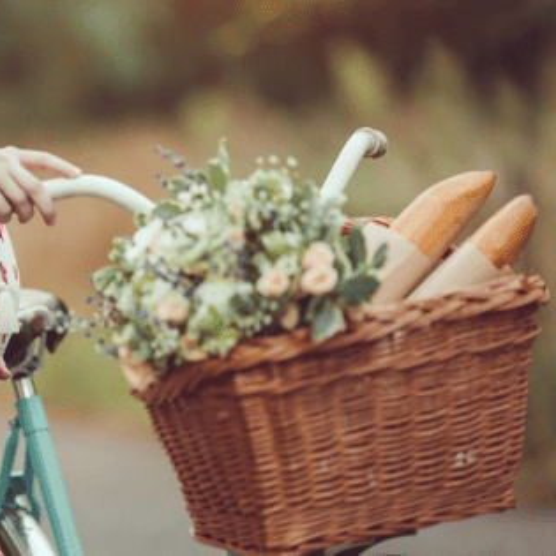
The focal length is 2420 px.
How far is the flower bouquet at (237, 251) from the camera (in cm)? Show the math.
Endpoints: (119, 360), (345, 200)
Real span ≈ 24.8 cm
Apparent span = sqrt((345 - 119)^2 + (360 - 200)^2) = 277 px
Depth = focal length * real span / apparent span = 2420 * 24.8 / 277 = 216.7 cm
